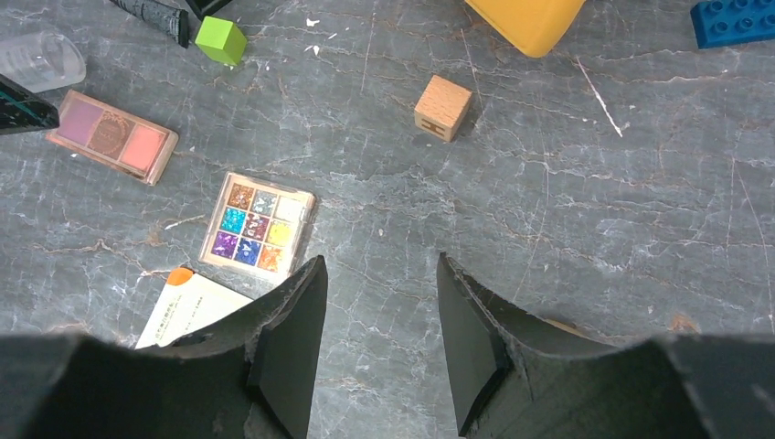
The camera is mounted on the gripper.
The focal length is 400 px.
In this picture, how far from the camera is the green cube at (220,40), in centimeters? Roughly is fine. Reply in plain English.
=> The green cube at (220,40) has a depth from the camera of 30 cm.
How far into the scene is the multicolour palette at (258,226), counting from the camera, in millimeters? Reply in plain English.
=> The multicolour palette at (258,226) has a depth from the camera of 296 mm.
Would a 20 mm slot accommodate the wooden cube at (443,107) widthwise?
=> no
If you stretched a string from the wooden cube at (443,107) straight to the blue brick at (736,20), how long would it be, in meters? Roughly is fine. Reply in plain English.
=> The actual distance between the wooden cube at (443,107) and the blue brick at (736,20) is close to 0.22 m.
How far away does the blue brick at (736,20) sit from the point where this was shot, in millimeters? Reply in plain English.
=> The z-distance from the camera to the blue brick at (736,20) is 277 mm.
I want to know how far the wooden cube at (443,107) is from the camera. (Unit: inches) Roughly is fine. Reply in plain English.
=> Along the camera's viewing axis, the wooden cube at (443,107) is 11 in out.
